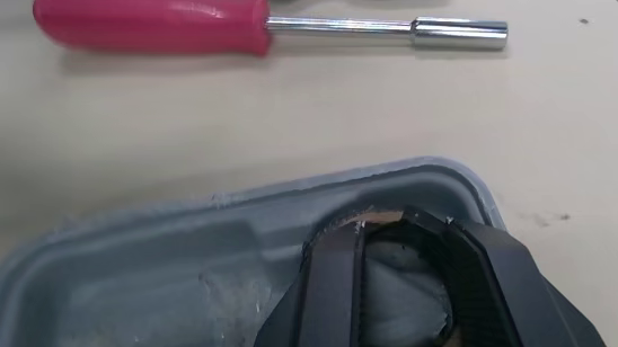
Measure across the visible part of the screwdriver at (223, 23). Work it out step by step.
Physical span ≈ 17.2 cm
Edge pixels: (34, 12), (505, 41)
Apparent span = √((505 - 34)² + (41 - 12)²) = 472 px
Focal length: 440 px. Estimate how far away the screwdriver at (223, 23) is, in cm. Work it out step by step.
Depth = focal length × physical span / apparent span = 440 × 17.2 / 472 = 16.0 cm
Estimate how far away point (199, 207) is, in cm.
10.3
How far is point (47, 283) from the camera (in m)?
0.101
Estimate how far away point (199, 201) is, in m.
0.104
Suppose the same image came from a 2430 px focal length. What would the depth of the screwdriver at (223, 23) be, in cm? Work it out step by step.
Depth = focal length × physical span / apparent span = 2430 × 17.2 / 472 = 88.6 cm
